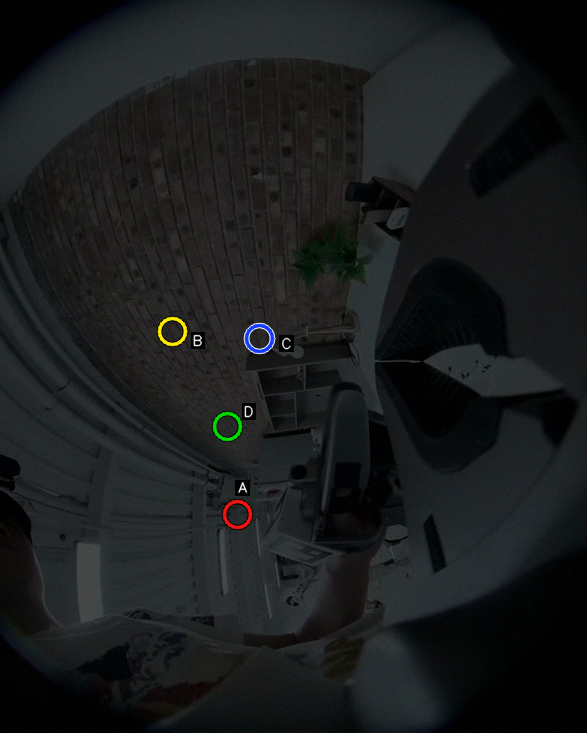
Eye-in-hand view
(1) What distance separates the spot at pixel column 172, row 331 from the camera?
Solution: roughly 84 cm
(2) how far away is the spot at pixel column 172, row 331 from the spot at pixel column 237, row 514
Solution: roughly 479 cm
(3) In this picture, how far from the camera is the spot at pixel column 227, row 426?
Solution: roughly 173 cm
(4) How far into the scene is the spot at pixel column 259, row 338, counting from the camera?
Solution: roughly 97 cm
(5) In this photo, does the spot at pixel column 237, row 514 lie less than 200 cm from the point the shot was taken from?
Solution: no
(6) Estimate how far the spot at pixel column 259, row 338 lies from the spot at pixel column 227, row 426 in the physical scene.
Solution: roughly 122 cm
